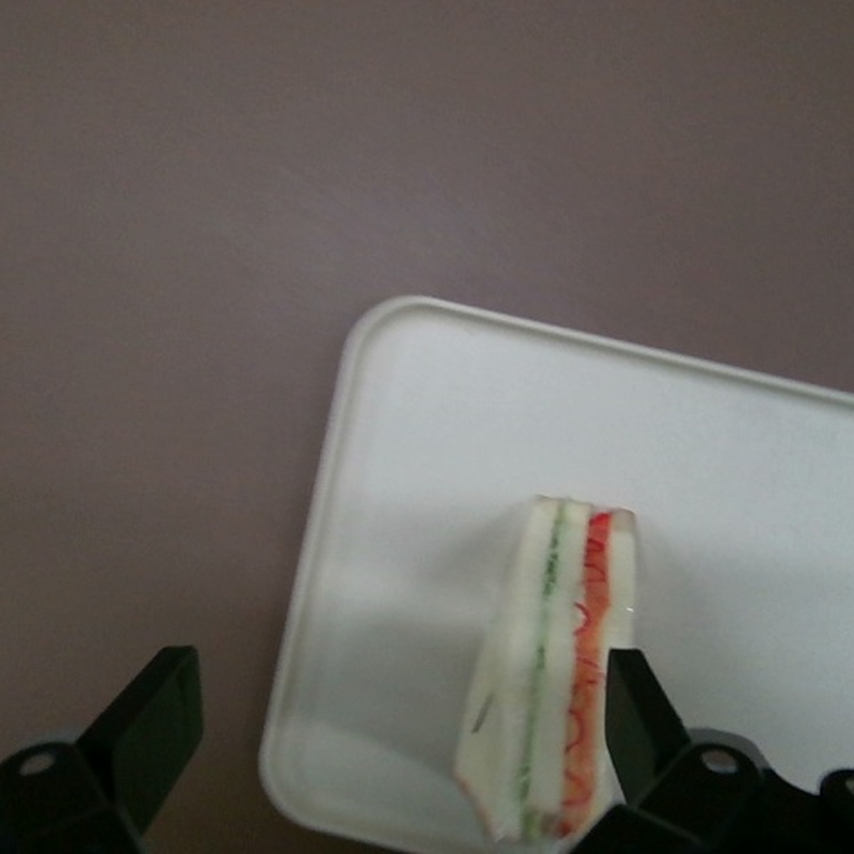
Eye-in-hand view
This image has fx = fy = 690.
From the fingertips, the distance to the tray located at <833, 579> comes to 0.251 m.
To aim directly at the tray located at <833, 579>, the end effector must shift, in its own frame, down.
